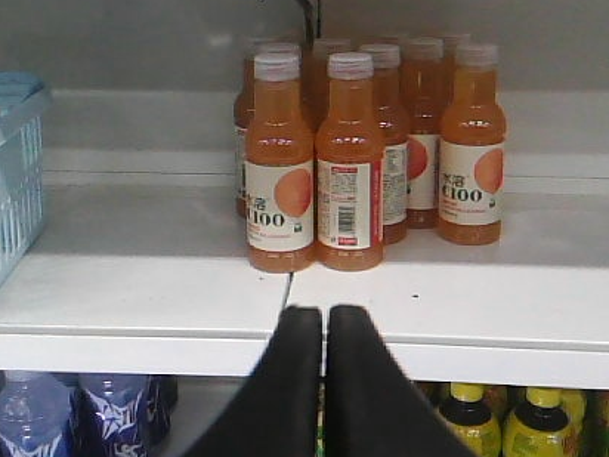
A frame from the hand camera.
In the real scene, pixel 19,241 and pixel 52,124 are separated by 25.0 centimeters, point to point.
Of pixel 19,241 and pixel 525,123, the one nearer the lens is pixel 19,241.
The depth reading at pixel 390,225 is 72.4 centimeters.
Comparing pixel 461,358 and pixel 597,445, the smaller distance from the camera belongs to pixel 461,358.
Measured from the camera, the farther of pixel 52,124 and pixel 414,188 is pixel 52,124.
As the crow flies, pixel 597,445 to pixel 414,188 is 32.4 centimeters.
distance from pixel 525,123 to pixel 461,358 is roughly 38.1 centimeters
